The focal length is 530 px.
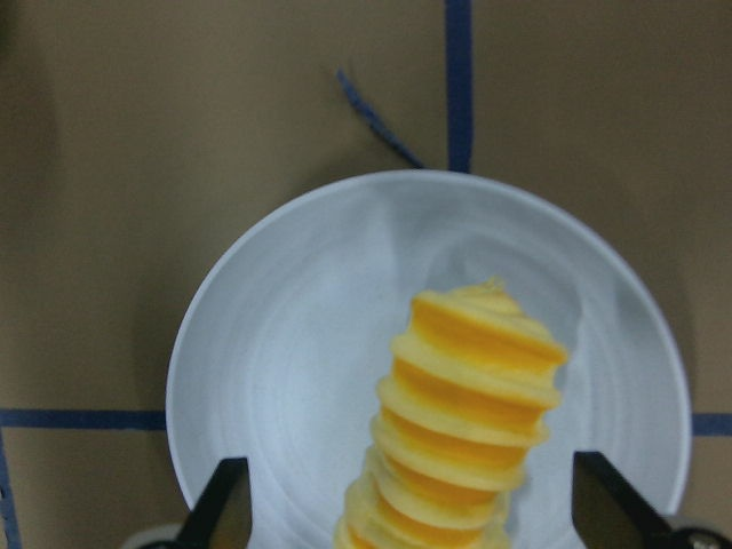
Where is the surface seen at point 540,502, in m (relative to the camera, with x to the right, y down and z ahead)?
(0.073, 0.097, 0.225)

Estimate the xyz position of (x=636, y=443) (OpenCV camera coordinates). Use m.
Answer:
(0.101, 0.063, 0.200)

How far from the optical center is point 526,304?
0.697 feet

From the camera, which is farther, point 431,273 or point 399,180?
point 431,273

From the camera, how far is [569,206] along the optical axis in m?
0.206

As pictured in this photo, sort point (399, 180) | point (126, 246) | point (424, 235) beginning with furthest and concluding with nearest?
point (126, 246)
point (424, 235)
point (399, 180)

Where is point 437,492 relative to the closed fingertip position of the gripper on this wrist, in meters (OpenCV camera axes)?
(0.012, 0.018, 0.024)

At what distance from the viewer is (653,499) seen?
19.4 centimetres

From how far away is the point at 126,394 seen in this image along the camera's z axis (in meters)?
0.257

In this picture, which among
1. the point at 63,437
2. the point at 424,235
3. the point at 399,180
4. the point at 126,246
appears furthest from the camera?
the point at 63,437

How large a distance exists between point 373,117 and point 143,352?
0.499 ft

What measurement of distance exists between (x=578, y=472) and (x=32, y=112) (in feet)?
0.857

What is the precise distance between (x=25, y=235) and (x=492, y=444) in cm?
22.9

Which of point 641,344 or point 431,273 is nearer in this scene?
point 641,344

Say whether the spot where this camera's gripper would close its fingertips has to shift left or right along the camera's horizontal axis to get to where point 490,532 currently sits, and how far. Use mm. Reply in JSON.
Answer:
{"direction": "right", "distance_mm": 33}

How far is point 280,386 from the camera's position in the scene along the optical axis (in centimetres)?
23.8

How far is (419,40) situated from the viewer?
205 millimetres

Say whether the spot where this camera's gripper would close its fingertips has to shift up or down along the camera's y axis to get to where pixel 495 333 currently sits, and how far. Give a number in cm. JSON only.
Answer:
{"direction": "up", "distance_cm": 3.8}

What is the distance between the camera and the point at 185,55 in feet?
0.728

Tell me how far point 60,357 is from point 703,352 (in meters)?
0.287

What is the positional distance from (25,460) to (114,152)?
6.64 inches

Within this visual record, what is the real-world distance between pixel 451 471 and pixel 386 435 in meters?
0.026

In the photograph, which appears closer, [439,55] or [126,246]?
[439,55]

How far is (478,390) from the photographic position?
177 millimetres

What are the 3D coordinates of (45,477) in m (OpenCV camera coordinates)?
(-0.167, 0.105, 0.274)

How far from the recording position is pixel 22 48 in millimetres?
234

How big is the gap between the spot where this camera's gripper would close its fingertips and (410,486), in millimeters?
32
